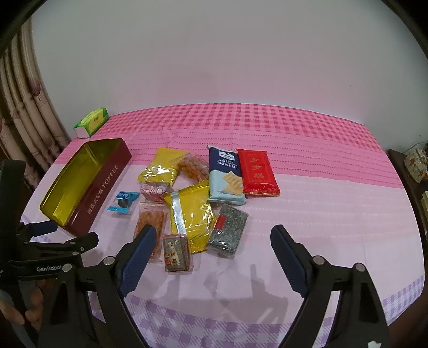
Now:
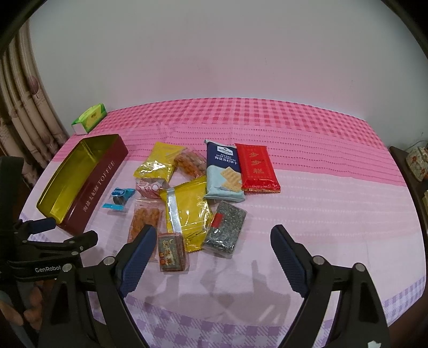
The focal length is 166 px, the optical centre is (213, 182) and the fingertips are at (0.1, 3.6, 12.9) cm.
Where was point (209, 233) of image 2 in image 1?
[212, 235]
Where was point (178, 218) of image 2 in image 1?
[182, 221]
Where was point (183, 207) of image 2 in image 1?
[187, 210]
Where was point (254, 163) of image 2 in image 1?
[254, 168]
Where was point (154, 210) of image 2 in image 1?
[159, 212]
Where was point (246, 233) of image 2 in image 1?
[247, 235]
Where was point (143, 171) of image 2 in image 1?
[147, 175]
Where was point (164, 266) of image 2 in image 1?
[169, 266]
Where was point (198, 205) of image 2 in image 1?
[201, 208]
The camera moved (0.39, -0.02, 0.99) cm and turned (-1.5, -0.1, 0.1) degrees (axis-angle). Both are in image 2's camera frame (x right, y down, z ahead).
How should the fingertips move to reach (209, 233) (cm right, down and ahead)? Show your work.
Same point in image 1: (212, 235)
Lens distortion: small
With the camera's turn undone = (212, 235) rotated by (1.5, 0.1, -0.1) degrees = (212, 230)
Parallax in x = 212 - 209 = 3 px, too small to triangulate
Estimated depth ~ 17.5 cm
Right of the camera ~ -0.4 cm
Down from the camera ~ 5.6 cm
From the fingertips = (right, down, depth) - fingertips = (-0.4, 5.6, 17.5) - (0.1, 3.6, 12.9) = (-0.5, 2.0, 4.6) cm
Is that point where the fingertips would close? no
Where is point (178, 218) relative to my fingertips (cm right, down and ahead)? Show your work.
Same point in image 1: (182, 221)
Lens distortion: small
With the camera's turn undone = (182, 221) rotated by (1.5, 0.1, -0.1) degrees = (183, 216)
Parallax in x = 183 - 178 = 5 px, too small to triangulate
Estimated depth ~ 20.5 cm
Right of the camera ~ -4.5 cm
Down from the camera ~ 4.7 cm
From the fingertips = (right, down, depth) - fingertips = (-4.5, 4.7, 20.5) - (0.1, 3.6, 12.9) = (-4.6, 1.1, 7.6) cm
Is that point where the fingertips would close? no
